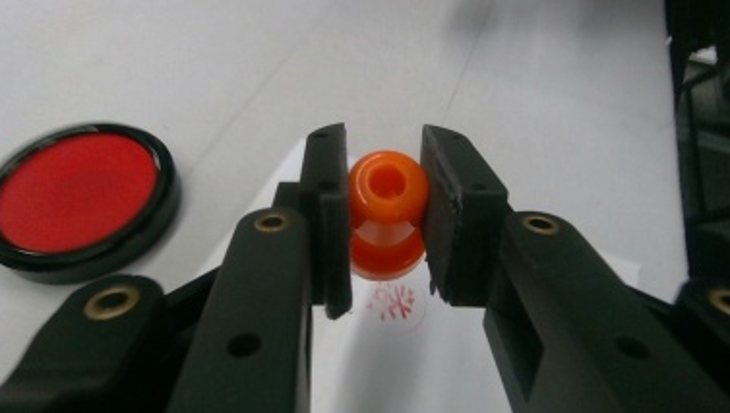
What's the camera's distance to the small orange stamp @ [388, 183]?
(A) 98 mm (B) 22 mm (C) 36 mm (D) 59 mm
A
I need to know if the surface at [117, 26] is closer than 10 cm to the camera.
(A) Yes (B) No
B
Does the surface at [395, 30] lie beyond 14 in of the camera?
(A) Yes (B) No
B
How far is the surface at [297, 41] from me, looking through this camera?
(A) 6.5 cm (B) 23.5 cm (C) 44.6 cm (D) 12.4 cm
B
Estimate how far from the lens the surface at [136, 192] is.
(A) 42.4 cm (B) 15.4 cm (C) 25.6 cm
B
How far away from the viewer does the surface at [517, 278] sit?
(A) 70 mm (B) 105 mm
A
